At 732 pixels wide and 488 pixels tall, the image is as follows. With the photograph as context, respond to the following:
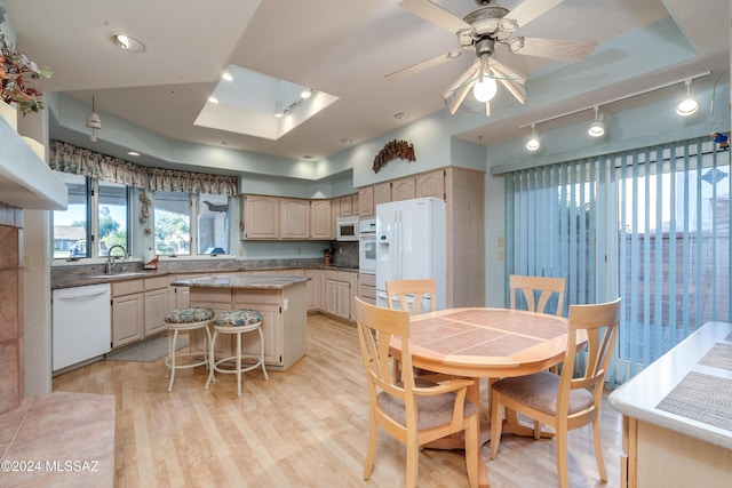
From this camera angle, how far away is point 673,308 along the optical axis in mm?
2482

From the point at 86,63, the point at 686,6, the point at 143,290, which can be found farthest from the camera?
the point at 143,290

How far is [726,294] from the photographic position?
2275 millimetres

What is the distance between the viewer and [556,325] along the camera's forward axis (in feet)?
6.88

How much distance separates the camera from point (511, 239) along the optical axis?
3.56 m

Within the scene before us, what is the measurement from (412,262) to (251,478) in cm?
239

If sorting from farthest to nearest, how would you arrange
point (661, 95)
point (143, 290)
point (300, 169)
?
point (300, 169) > point (143, 290) > point (661, 95)

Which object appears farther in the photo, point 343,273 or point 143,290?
point 343,273

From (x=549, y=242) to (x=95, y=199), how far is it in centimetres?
530

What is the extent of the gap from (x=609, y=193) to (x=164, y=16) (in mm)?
3383

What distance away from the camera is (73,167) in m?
3.64

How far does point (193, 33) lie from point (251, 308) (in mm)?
2286

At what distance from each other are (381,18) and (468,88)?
0.74 metres

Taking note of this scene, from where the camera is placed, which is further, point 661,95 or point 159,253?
point 159,253

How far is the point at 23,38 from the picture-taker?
1.60m

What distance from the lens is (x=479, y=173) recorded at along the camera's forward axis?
3.77 meters

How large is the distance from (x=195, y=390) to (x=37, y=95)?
2.39 metres

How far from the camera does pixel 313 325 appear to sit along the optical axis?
5082mm

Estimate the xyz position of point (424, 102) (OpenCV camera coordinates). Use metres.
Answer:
(0.60, -1.44, 3.29)

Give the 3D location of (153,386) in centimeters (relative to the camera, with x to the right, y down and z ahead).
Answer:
(-186, 126, 285)

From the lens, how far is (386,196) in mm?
4312

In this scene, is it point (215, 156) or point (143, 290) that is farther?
point (215, 156)

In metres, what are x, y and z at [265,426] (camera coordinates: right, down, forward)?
(-0.69, 1.26, 2.23)
